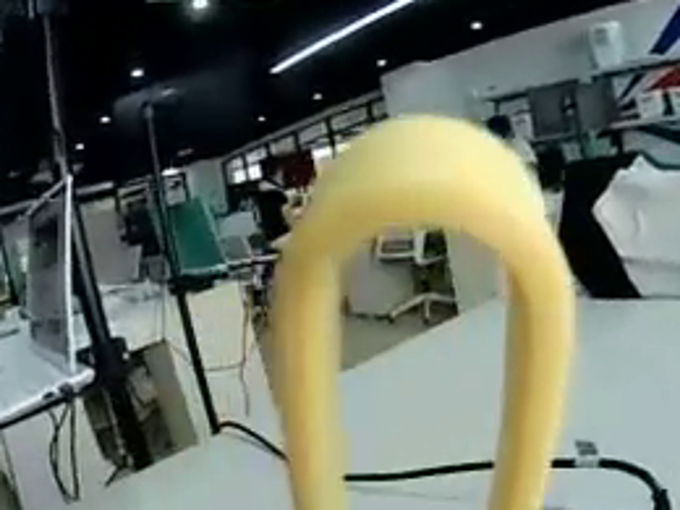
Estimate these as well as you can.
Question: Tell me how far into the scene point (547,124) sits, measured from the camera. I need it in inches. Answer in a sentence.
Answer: From the lens, point (547,124) is about 138.4 inches away.

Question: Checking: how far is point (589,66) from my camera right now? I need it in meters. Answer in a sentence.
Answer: Point (589,66) has a depth from the camera of 4.584 meters.

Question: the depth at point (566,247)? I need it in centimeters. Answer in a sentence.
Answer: Measured from the camera, point (566,247) is 99.4 centimeters away.

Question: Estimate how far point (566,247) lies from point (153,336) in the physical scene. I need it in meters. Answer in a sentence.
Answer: The distance separating point (153,336) and point (566,247) is roughly 1.665 meters.

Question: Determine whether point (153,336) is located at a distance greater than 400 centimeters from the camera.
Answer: No.

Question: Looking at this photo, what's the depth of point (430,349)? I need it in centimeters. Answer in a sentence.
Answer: The distance from the camera to point (430,349) is 83.8 centimeters.

